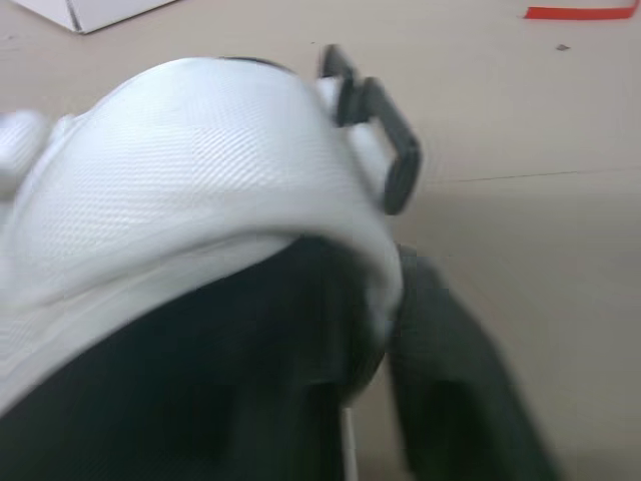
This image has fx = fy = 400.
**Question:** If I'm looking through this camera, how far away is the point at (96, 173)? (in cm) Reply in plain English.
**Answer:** The camera sees the point at (96, 173) at a depth of 7.8 cm.

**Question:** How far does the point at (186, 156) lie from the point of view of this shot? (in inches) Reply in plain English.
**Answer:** Looking through the camera, the point at (186, 156) is about 3.0 in away.

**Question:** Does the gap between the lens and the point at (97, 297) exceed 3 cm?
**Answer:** yep

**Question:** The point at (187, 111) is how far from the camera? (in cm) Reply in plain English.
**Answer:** Along the camera's viewing axis, the point at (187, 111) is 8.8 cm out.

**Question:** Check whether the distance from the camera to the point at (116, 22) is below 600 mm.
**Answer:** yep

